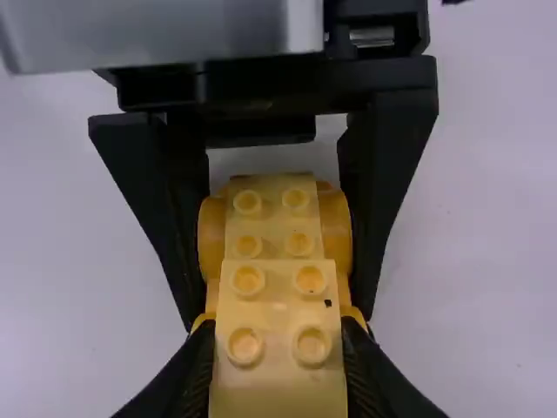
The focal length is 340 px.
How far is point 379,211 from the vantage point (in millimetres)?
107

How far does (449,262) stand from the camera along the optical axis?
0.484 ft

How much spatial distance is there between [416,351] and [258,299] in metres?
0.076

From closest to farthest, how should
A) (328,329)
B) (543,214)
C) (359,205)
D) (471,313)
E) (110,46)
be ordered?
(110,46) < (328,329) < (359,205) < (471,313) < (543,214)

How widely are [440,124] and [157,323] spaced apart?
0.578ft

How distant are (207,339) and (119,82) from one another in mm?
77

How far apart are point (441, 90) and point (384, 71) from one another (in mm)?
133

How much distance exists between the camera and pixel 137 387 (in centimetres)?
12.7

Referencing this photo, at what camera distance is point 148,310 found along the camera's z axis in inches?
5.58

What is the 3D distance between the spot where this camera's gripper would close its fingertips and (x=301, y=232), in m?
0.031

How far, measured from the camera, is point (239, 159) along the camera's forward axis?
18.2 cm

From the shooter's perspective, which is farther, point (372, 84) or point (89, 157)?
point (89, 157)

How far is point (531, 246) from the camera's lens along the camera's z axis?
5.90 inches

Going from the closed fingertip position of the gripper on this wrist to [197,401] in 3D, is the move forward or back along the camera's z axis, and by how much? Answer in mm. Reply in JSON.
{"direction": "back", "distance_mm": 26}

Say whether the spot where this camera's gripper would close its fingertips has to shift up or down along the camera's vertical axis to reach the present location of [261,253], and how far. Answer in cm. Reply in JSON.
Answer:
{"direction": "up", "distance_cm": 2.2}

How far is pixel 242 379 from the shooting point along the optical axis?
0.264 ft

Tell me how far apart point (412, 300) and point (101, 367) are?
0.126 m

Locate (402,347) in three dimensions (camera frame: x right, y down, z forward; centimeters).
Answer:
(4.7, 5.2, 13.0)

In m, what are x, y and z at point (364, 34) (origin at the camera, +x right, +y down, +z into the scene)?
(0.025, -0.054, 0.102)

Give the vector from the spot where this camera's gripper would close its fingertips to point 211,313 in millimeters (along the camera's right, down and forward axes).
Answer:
(-22, -4, 10)

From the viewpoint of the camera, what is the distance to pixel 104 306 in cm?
14.3

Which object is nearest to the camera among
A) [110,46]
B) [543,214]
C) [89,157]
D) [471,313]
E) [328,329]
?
[110,46]

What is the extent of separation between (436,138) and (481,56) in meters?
0.085

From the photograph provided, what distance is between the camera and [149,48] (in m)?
0.064

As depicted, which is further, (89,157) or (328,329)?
(89,157)

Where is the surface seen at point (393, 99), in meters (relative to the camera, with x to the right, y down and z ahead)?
(0.032, -0.032, 0.095)

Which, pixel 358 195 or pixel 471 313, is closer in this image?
pixel 358 195
